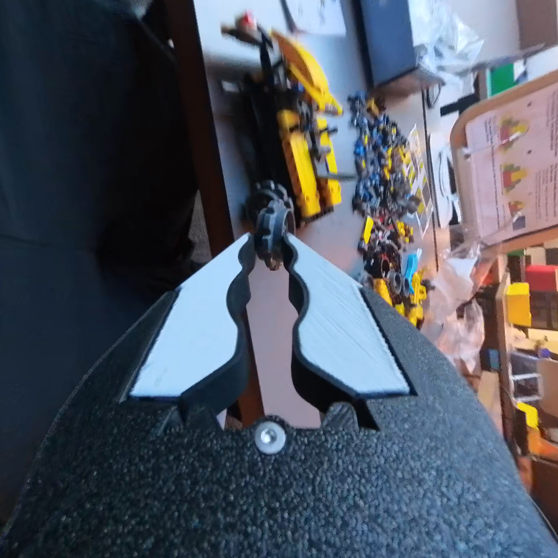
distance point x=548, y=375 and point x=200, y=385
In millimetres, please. 2265 mm
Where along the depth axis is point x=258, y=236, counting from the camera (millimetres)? 139 mm
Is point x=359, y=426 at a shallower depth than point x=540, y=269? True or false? True
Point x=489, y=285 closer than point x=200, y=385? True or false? False
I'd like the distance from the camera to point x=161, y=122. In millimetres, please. 255 mm
